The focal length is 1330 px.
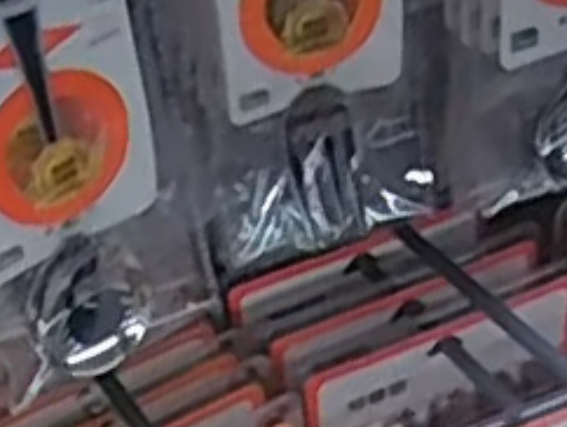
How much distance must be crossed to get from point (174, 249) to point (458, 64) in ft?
0.372

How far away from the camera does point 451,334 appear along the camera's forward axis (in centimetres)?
51.9

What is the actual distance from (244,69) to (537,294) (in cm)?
19.4

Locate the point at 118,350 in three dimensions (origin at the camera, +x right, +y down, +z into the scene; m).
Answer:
(-0.048, 0.040, 0.388)

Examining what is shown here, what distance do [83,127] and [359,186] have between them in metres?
0.121

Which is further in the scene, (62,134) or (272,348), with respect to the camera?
(272,348)

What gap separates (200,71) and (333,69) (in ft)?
0.140

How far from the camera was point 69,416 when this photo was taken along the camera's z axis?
1.649ft

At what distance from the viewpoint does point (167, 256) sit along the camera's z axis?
409mm

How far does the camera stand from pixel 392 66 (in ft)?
1.380

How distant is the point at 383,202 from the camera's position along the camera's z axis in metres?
0.448

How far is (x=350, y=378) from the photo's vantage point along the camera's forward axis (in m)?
0.518

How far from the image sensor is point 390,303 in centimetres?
53.3

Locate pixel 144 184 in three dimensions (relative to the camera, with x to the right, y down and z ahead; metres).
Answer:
(-0.040, -0.008, 0.382)

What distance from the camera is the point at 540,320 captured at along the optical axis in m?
0.540

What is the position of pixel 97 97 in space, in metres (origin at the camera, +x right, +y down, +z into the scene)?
(-0.049, -0.031, 0.351)

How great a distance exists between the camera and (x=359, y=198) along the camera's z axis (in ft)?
1.459

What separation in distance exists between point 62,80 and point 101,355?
8.9 cm

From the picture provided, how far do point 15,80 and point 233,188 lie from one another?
112mm
